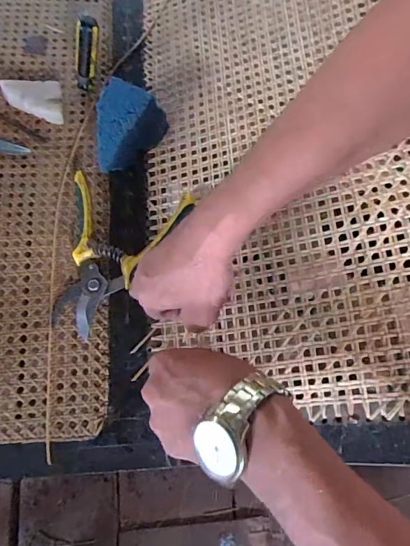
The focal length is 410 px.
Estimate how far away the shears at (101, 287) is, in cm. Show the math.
Opposite edges: (83, 173), (53, 325)
Real size across the view ~ 16.6 cm
Size in pixels = sqrt((83 - 53)**2 + (325 - 173)**2) = 155 px
Distance from the camera = focal length * real size / size in pixels = 410 * 16.6 / 155 = 43.9 cm
